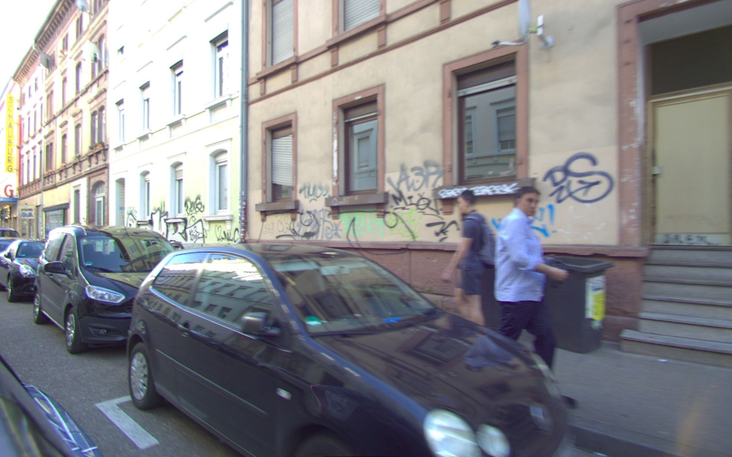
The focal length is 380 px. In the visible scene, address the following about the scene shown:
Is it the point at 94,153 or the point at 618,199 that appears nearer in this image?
the point at 618,199

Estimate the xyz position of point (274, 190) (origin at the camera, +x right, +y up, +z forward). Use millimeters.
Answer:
(-2122, 879, 9435)

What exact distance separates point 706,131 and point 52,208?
30435 millimetres

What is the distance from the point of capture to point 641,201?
14.7 feet

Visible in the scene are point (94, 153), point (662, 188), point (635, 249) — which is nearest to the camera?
point (635, 249)

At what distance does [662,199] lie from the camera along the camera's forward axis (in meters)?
5.12

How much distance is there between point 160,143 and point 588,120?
1314 cm

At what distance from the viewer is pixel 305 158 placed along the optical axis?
840cm

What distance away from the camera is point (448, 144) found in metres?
6.07

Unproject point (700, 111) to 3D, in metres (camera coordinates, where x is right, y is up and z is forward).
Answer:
(4.38, 1.44, 4.89)

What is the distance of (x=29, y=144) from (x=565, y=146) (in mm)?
37685

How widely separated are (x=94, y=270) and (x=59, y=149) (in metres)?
24.0

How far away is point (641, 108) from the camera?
177 inches

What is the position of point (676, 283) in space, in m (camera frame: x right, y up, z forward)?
(3.75, -0.65, 4.52)

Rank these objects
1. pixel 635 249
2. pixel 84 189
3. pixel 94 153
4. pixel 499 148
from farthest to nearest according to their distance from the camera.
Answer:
pixel 84 189
pixel 94 153
pixel 499 148
pixel 635 249

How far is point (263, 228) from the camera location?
9296 mm

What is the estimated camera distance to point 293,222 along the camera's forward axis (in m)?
8.60

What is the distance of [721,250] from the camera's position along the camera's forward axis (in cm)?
463

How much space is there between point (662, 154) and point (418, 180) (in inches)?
133

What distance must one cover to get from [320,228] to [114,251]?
4.06 m

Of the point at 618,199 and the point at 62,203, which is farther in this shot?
the point at 62,203

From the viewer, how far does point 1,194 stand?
37755 millimetres

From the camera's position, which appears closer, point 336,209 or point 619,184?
point 619,184
